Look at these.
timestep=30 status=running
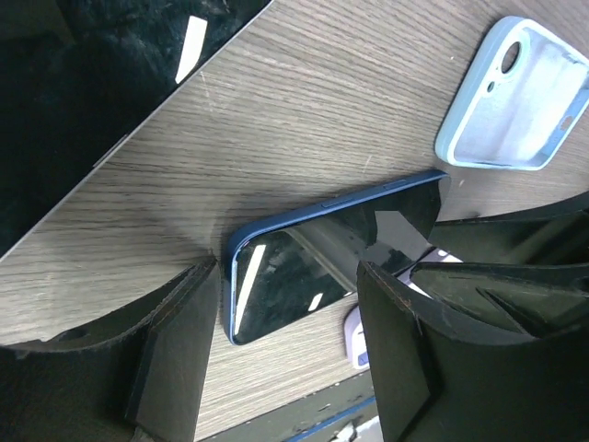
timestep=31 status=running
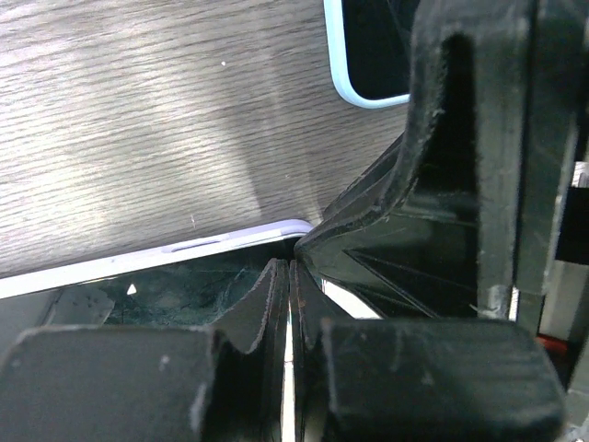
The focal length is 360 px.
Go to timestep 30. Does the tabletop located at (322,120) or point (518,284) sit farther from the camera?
Point (518,284).

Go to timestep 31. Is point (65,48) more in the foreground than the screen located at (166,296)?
Yep.

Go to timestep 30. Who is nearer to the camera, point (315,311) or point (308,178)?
Point (308,178).

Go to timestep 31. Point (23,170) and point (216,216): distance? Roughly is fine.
~70 mm.

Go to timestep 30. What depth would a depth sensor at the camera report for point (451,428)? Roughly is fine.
~69 mm.

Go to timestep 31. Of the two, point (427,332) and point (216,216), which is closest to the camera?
Point (427,332).

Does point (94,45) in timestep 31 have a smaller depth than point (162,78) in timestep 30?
Nope.

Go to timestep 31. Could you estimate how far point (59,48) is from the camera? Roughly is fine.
~115 mm.

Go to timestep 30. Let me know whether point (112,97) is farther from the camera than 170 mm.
Nope.

